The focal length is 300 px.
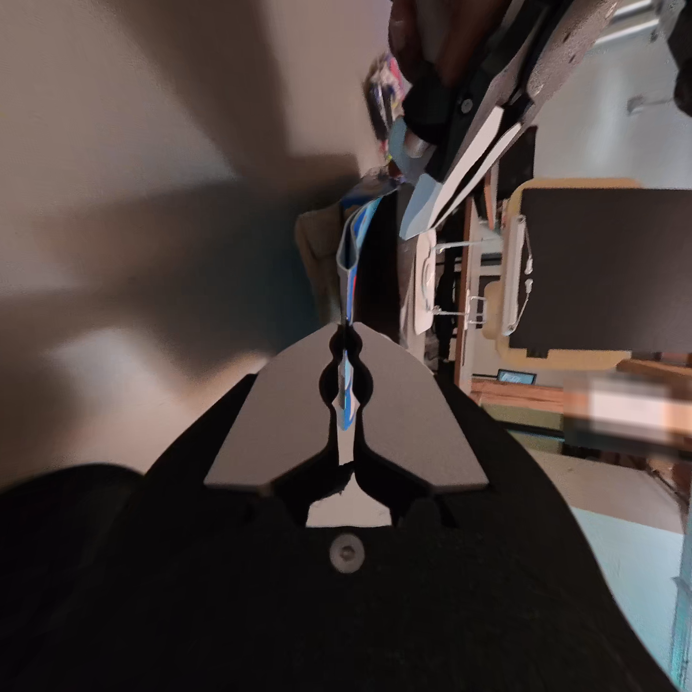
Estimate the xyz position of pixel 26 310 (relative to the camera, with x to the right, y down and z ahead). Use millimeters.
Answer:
(-116, -13, 108)

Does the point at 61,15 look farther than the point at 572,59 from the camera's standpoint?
No

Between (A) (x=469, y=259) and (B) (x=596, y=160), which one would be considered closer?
(A) (x=469, y=259)

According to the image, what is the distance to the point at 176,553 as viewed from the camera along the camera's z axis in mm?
53

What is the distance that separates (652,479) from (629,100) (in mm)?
4905

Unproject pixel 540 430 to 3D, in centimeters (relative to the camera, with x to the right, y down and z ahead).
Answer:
(92.4, 39.9, 139.1)

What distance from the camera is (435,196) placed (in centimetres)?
18.1

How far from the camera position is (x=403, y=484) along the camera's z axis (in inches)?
2.59

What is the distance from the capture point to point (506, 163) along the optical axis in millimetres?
2235

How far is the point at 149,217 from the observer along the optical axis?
14.2cm

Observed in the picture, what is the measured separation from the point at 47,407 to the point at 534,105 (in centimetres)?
28.2

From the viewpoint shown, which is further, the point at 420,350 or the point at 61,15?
the point at 420,350

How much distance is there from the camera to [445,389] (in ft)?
0.294

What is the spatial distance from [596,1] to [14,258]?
255 millimetres

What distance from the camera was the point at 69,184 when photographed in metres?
0.116

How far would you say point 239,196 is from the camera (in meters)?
0.189

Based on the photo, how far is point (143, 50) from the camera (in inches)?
5.31

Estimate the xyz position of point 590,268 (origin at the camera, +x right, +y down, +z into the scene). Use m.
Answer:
(0.441, -0.140, 0.529)

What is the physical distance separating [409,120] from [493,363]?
4.270m

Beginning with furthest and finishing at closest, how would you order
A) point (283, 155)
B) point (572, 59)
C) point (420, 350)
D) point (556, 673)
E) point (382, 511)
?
point (420, 350)
point (382, 511)
point (283, 155)
point (572, 59)
point (556, 673)

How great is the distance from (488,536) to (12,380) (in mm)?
156

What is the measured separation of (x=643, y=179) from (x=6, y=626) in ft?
17.659

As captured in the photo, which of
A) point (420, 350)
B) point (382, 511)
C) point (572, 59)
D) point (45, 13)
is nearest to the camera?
point (45, 13)
